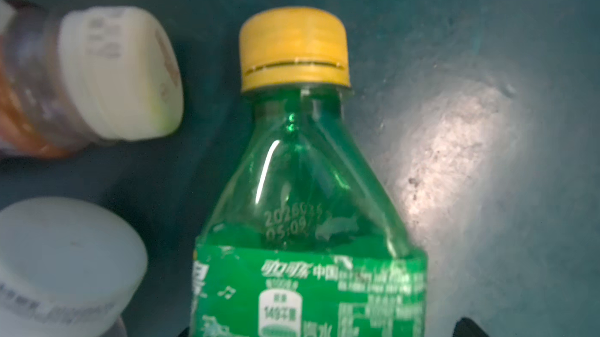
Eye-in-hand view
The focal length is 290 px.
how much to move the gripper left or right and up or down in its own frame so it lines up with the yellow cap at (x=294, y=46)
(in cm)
0.8 centimetres to the left / 7.9 centimetres up
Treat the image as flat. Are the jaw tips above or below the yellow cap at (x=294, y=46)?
below
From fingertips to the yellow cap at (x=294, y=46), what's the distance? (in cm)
8.2 centimetres
